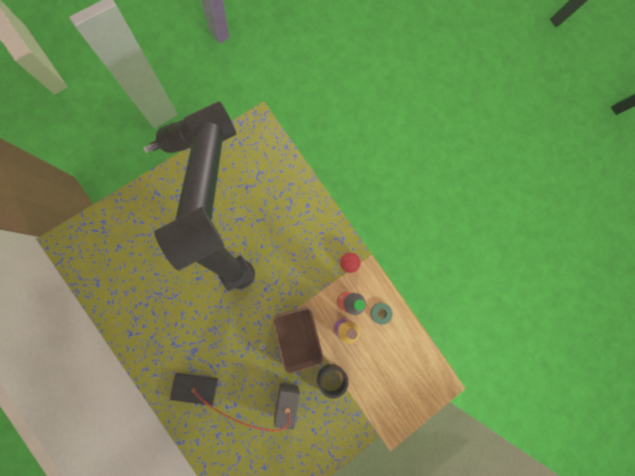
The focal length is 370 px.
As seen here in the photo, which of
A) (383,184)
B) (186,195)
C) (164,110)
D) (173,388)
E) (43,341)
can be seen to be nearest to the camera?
(186,195)

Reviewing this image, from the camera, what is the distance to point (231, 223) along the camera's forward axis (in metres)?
1.23

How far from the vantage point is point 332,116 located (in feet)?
7.12

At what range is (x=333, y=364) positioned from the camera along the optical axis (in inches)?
47.58

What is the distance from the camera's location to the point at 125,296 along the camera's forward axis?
3.826 feet

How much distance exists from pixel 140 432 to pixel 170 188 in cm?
71.8

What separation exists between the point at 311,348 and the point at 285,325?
11.2cm

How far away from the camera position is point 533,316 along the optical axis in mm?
2180

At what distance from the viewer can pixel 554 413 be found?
2.13 m

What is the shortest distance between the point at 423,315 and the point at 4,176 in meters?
1.96

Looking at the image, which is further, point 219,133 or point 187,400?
point 187,400

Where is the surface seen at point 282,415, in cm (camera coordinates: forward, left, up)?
(109.3, 10.3, -51.8)

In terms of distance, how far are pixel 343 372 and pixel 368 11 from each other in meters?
2.13

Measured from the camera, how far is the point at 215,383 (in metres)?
1.15

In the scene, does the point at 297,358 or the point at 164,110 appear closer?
the point at 297,358

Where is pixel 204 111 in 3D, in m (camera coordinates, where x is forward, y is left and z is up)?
(0.721, 0.217, 0.244)

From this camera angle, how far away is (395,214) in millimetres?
2149

